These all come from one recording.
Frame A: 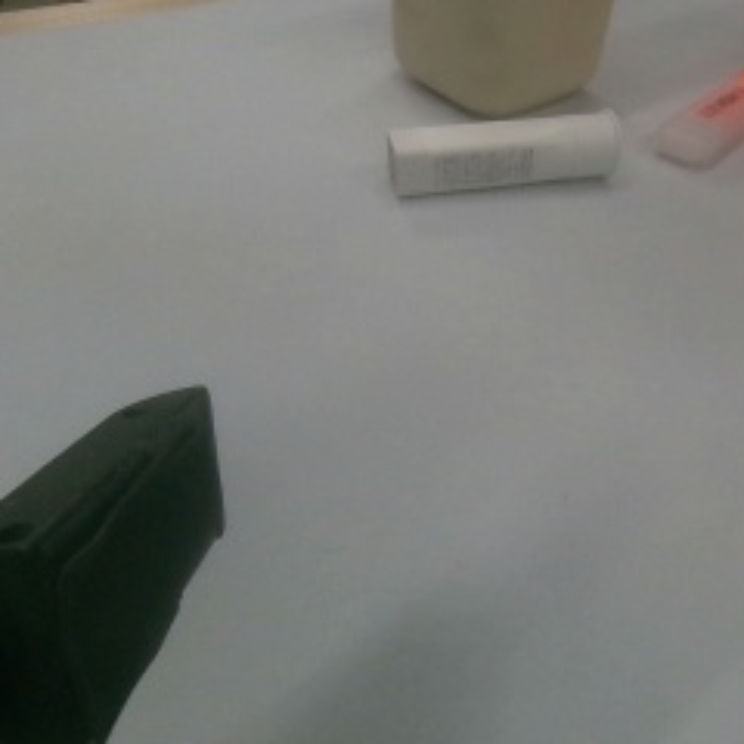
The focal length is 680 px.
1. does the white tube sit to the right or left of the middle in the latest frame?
right
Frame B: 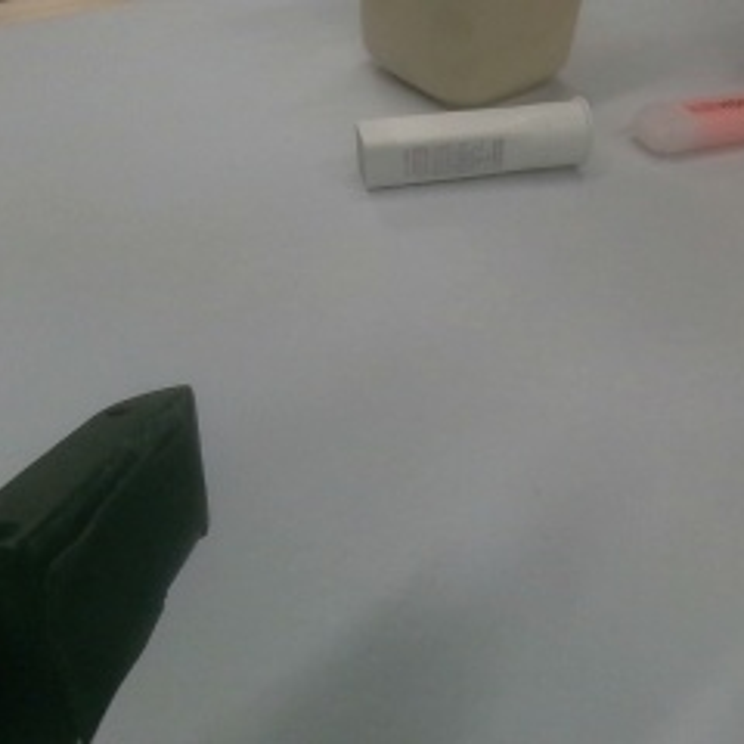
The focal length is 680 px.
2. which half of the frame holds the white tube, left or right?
right
